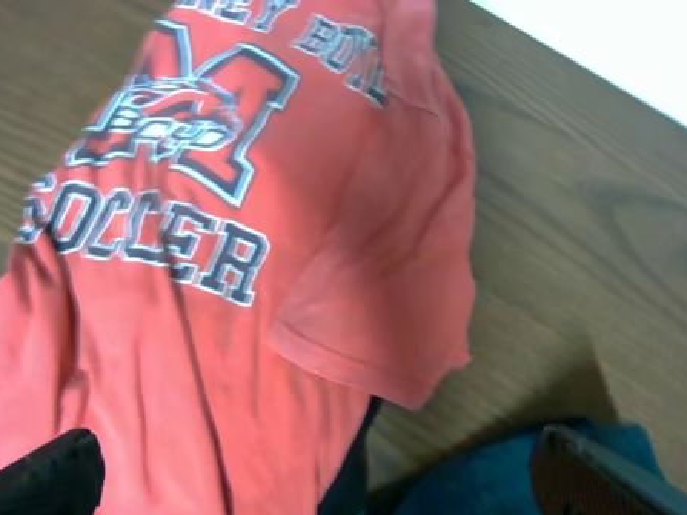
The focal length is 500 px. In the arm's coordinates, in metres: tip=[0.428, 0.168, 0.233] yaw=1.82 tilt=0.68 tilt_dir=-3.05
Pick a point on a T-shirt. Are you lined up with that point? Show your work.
T-shirt: at (234, 289)
Where the gripper would land if lowered straight down: (270, 407)
Error right in the picture ≈ -0.025 m
Error up in the picture ≈ 0.071 m
Picture right, in the arm's axes = (cos(yaw), sin(yaw)) = (cos(1.82), sin(1.82)) = (-0.247, 0.969)
Picture up, in the arm's axes = (-sin(yaw), cos(yaw)) = (-0.969, -0.247)
Move = error right × picture right + error up × picture up = -0.025 × (-0.247, 0.969) + 0.071 × (-0.969, -0.247) = (-0.063, -0.042) m
New position = tip + move = (0.428, 0.168) + (-0.063, -0.042) = (0.365, 0.126) m
Distance to move = √((-0.063)² + (-0.042)²) = 0.076 m
Lined up (within 0.02 m)? 0.076 ≥ 0.02, so no
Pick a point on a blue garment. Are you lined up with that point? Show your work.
Blue garment: at (466, 509)
Where the gripper would land if lowered straight down: (270, 407)
Error right in the picture ≈ 0.126 m
Error up in the picture ≈ -0.063 m
Picture right, in the arm's axes = (cos(yaw), sin(yaw)) = (cos(1.82), sin(1.82)) = (-0.247, 0.969)
Picture up, in the arm's axes = (-sin(yaw), cos(yaw)) = (-0.969, -0.247)
Move = error right × picture right + error up × picture up = 0.126 × (-0.247, 0.969) + (-0.063) × (-0.969, -0.247) = (0.030, 0.138) m
New position = tip + move = (0.428, 0.168) + (0.030, 0.138) = (0.458, 0.306) m
Distance to move = √(0.030² + 0.138²) = 0.141 m
Lined up (within 0.02 m)? 0.141 ≥ 0.02, so no
